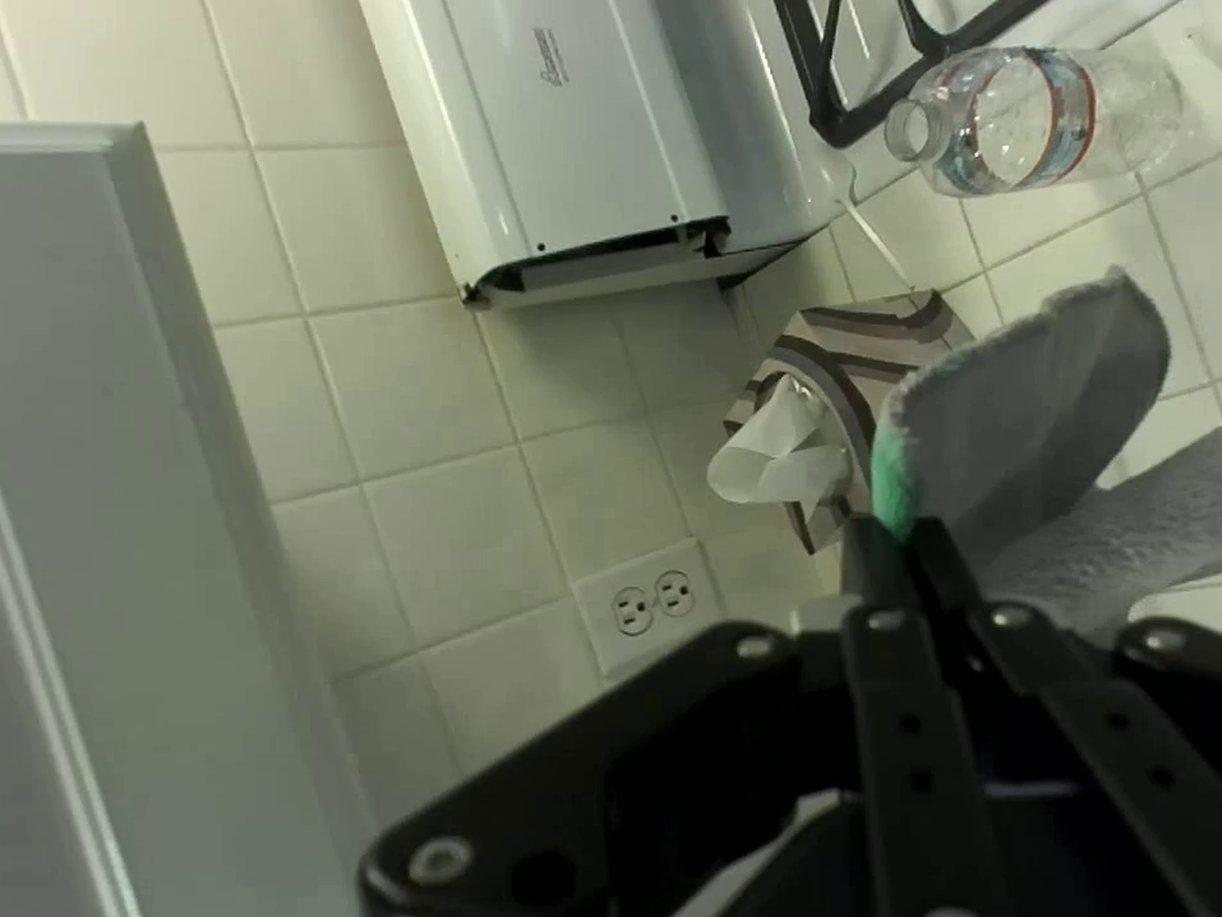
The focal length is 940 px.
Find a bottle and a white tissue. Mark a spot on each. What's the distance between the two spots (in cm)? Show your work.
Bottle: pixel (1013, 120), depth ≈ 40.8 cm
White tissue: pixel (774, 465), depth ≈ 51.8 cm
Gap across the image ≈ 18.0 cm
Depth gap = 51.8 - 40.8 = 11.0 cm
Straight-line distance = √(gap across the image² + depth gap²) = √(18.0² + 11.0²) = 21.1 cm
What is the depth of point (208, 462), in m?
0.27
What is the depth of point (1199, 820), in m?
0.08
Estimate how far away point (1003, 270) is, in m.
0.60
